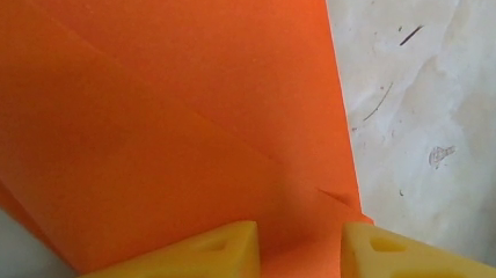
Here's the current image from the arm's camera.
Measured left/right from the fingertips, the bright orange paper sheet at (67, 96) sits 35 millimeters to the left.
